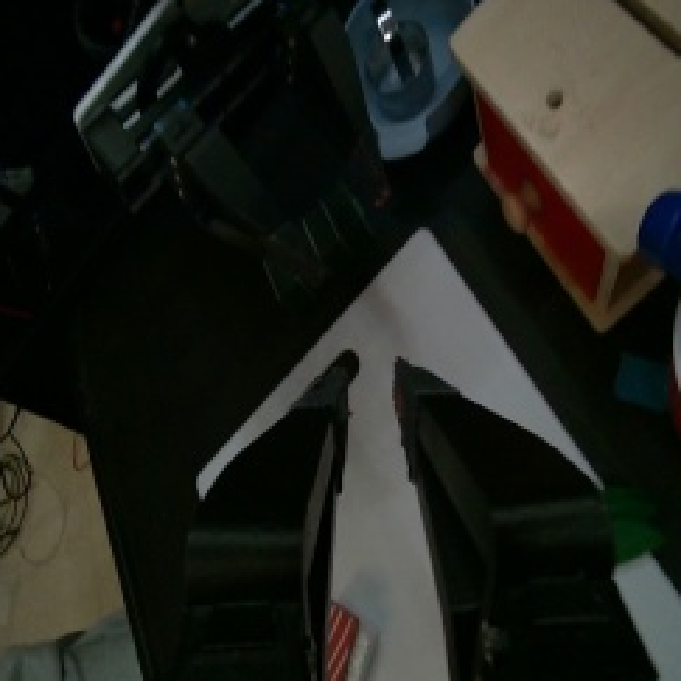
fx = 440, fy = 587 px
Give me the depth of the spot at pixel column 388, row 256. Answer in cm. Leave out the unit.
38.4
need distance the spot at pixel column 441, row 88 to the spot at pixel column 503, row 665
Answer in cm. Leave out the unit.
34.9
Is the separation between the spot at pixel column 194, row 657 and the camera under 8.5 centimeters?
Yes
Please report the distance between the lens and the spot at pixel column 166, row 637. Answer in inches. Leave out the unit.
15.7
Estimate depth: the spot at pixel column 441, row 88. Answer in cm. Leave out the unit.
35.4
